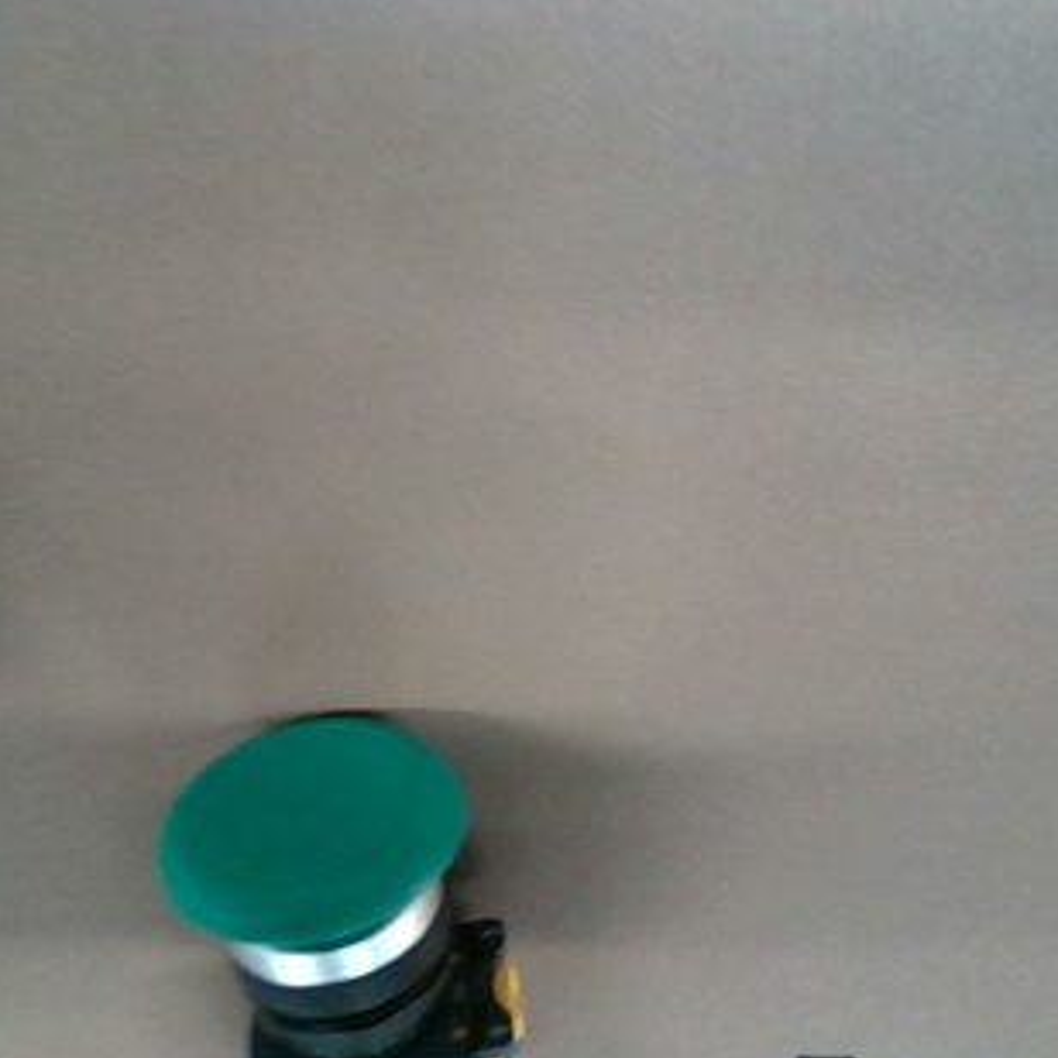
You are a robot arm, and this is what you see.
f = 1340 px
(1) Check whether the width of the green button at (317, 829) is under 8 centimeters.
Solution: Yes.
